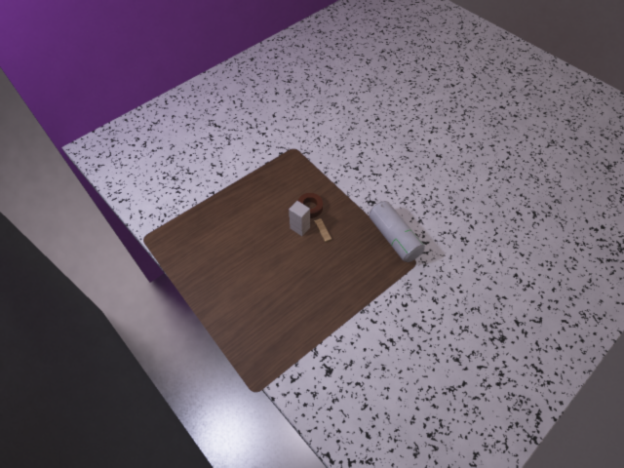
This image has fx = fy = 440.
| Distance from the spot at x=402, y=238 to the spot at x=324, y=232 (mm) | 167 |
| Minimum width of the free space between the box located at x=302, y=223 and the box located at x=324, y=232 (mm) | 15 |
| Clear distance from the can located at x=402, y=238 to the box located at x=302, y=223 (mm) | 128 |
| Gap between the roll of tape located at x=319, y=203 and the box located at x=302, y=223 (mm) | 14 |
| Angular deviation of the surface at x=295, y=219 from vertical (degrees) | 1 |
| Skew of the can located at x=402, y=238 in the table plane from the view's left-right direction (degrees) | 60 |
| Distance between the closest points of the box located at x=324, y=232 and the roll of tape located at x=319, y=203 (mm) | 12 |
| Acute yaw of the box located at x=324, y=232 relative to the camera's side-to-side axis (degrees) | 67 |
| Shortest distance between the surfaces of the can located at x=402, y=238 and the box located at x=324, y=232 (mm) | 95 |
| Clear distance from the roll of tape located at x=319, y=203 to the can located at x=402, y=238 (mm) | 104 |
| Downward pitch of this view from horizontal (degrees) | 58 |
